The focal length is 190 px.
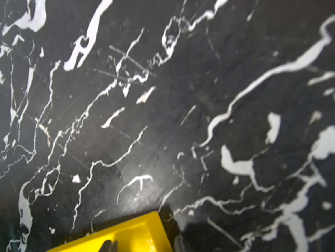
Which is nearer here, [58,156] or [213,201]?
[213,201]

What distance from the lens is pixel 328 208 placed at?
8.0cm

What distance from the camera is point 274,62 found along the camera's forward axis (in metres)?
0.088

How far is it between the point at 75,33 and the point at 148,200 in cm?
10.5

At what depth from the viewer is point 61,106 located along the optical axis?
12.2cm

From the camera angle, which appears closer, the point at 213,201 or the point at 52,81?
the point at 213,201

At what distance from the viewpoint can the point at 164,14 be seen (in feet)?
0.337

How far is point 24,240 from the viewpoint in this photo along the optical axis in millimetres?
130

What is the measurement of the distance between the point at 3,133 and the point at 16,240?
0.257 ft

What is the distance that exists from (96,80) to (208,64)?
6.5cm

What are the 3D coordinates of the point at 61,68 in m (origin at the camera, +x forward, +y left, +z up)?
(0.123, 0.070, 0.035)

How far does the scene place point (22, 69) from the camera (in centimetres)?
13.5

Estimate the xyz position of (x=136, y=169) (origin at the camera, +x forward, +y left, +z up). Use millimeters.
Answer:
(105, 18, -23)

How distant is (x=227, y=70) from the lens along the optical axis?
0.305 ft

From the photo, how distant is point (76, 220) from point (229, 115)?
10.8 cm

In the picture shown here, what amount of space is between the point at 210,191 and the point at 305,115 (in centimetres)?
4.8

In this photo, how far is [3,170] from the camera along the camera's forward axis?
139mm

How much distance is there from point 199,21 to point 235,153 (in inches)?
2.36

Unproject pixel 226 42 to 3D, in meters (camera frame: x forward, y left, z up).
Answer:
(0.094, -0.026, 0.035)

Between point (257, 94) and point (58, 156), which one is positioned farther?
point (58, 156)

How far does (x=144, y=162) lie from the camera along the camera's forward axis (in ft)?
0.339
